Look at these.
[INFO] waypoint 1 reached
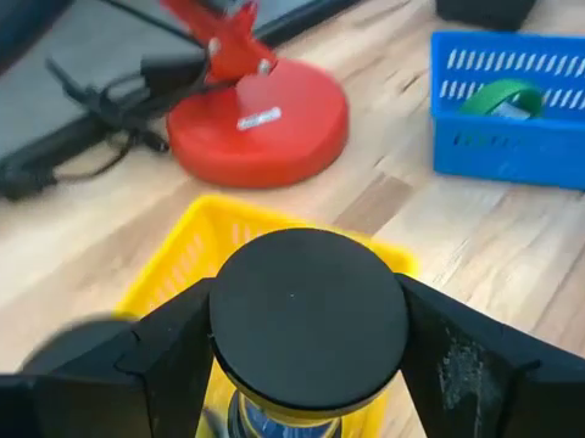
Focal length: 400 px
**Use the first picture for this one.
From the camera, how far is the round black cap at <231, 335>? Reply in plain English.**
The round black cap at <231, 335> has a depth from the camera of 3 inches.

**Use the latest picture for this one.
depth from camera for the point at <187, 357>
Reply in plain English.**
From the lens, the point at <187, 357> is about 3 inches away.

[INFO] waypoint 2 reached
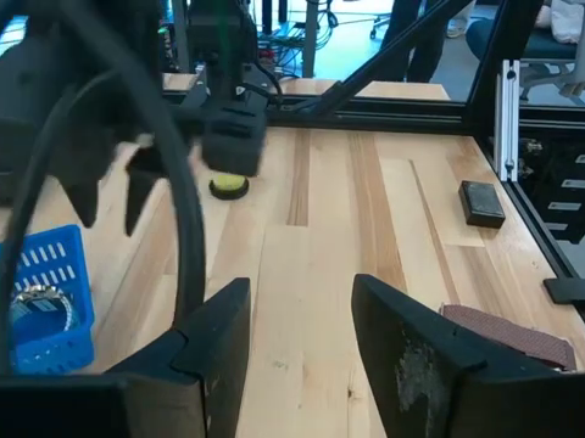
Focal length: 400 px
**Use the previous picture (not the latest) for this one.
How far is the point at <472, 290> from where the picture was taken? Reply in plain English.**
Seen from the camera, the point at <472, 290> lies at a depth of 9 inches.

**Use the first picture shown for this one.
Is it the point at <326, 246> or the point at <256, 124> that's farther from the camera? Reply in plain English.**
Comparing the point at <256, 124> and the point at <326, 246>, the more distant object is the point at <256, 124>.

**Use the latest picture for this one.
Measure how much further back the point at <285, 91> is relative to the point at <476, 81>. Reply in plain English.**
The camera's distance to the point at <285, 91> is greater than its distance to the point at <476, 81> by 5 inches.

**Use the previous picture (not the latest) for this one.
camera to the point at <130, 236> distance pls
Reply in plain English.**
The camera sees the point at <130, 236> at a depth of 10 inches.

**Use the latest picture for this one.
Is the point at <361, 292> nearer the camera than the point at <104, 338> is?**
yes

